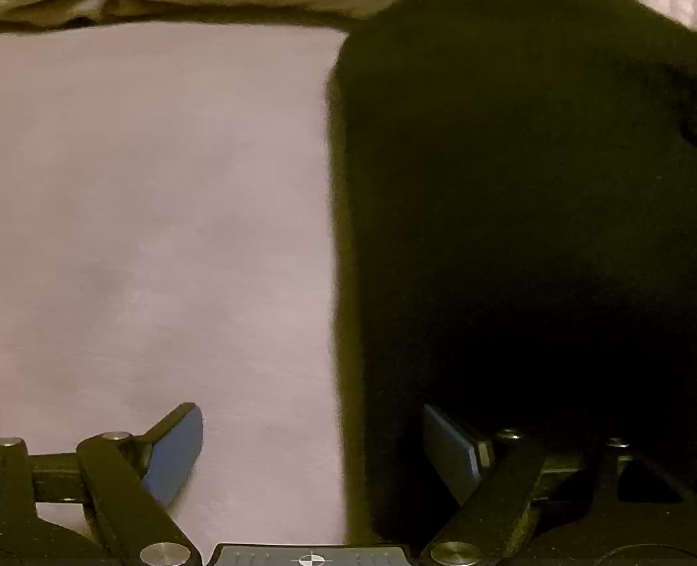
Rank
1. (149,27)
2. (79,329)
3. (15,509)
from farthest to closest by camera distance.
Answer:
(149,27) → (79,329) → (15,509)

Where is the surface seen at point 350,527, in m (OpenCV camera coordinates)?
(0.002, 0.087, 0.162)

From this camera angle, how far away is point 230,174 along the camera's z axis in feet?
0.844

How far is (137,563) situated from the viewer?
57 mm

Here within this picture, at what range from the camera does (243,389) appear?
18.7 cm

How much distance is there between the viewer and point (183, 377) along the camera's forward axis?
0.184m

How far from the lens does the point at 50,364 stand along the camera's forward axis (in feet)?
0.570

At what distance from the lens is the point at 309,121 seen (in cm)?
29.7

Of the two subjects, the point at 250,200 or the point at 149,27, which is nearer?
the point at 250,200

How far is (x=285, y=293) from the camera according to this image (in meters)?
0.218

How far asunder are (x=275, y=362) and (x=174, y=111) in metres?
0.182

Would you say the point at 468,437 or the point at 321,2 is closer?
the point at 468,437

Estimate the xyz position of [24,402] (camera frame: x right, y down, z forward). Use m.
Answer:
(-0.127, 0.047, 0.161)

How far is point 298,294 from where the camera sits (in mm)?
219

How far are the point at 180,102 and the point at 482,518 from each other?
0.296 metres

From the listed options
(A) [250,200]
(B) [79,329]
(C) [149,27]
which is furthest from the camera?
(C) [149,27]

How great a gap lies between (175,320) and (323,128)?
159mm

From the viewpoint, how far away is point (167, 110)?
28.3 cm

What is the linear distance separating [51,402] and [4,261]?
82mm

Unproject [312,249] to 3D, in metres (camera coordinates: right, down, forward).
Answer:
(-0.017, -0.016, 0.237)

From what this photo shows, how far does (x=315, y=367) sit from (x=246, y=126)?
16.2 cm

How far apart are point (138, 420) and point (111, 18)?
36.5cm

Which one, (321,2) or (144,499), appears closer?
(144,499)
